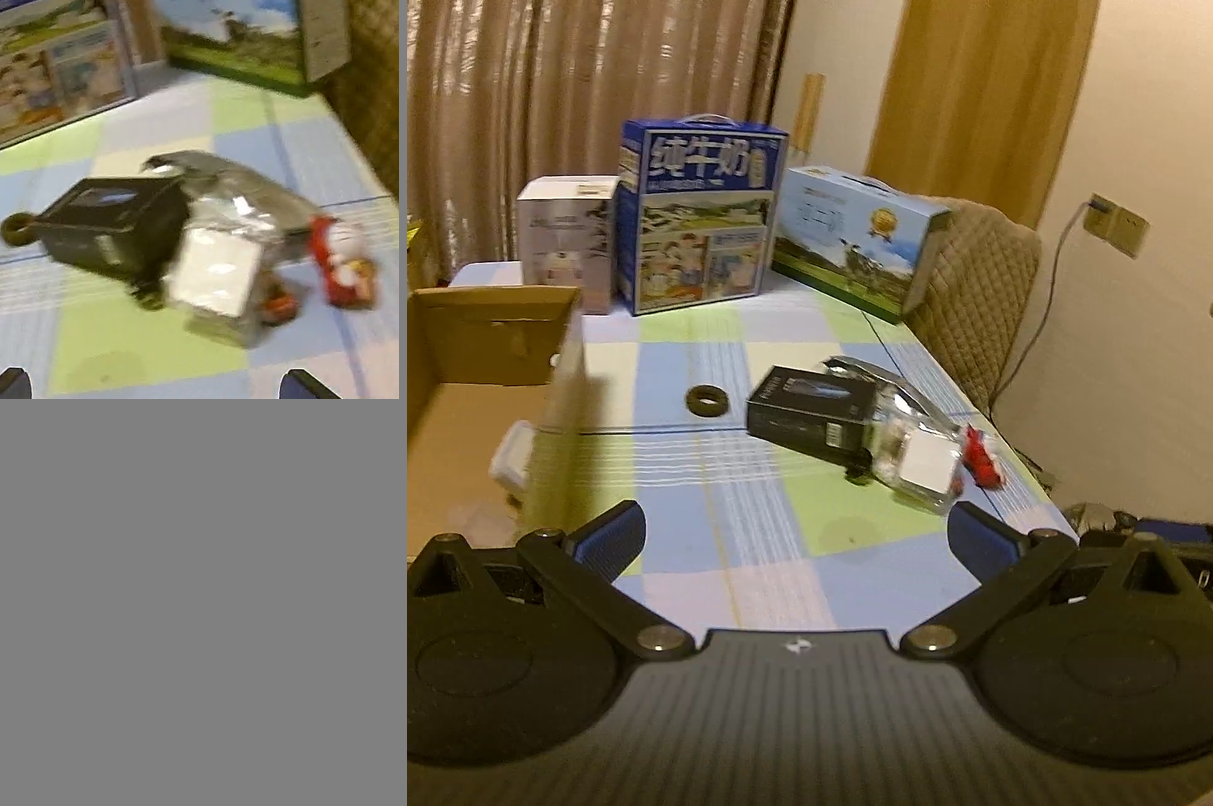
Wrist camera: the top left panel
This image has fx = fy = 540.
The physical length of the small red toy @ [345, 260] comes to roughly 78 mm.
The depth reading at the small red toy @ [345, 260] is 385 mm.
